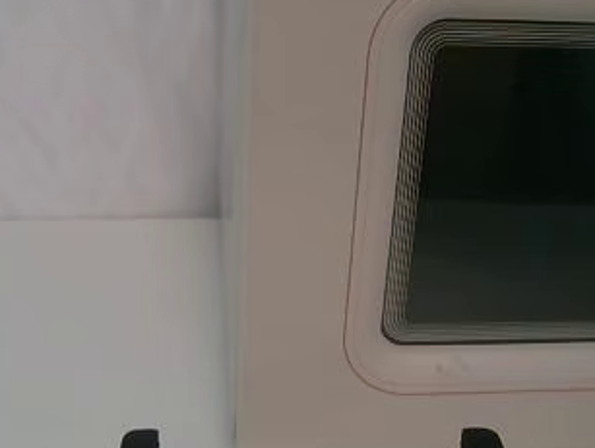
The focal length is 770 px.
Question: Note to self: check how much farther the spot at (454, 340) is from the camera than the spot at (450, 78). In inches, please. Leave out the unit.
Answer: 1.9

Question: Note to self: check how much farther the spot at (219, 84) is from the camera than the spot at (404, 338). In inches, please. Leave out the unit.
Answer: 9.6

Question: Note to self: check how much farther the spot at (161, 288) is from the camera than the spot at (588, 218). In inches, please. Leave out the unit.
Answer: 7.4

